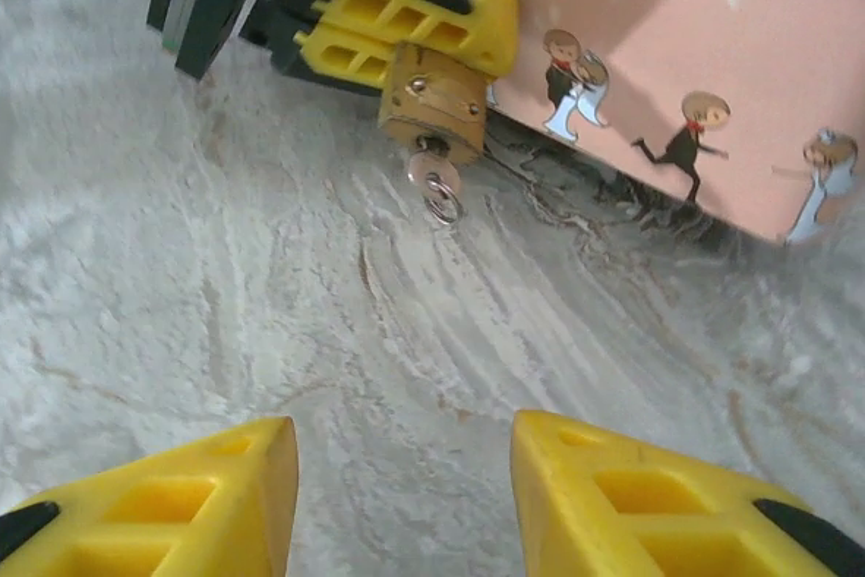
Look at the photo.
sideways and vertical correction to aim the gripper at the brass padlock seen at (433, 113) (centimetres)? 1 centimetre right; 3 centimetres up
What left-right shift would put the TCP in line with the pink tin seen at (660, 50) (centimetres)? 7 centimetres right
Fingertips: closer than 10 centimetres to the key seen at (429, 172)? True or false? True
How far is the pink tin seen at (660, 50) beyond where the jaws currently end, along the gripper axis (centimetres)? Roughly 9 centimetres
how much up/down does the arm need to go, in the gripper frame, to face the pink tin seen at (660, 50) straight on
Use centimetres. 5 centimetres up
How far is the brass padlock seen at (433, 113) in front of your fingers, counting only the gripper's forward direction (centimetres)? Roughly 8 centimetres
